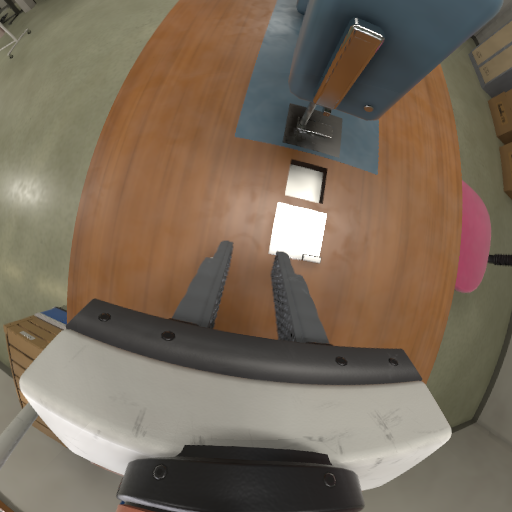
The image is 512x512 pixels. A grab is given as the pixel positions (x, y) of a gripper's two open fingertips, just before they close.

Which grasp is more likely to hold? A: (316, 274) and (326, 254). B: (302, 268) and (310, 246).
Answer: B

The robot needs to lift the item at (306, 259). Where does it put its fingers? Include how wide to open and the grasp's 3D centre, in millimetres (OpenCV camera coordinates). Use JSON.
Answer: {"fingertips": [[305, 272], [313, 244]], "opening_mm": 30, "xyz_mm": [58, 3, 247]}

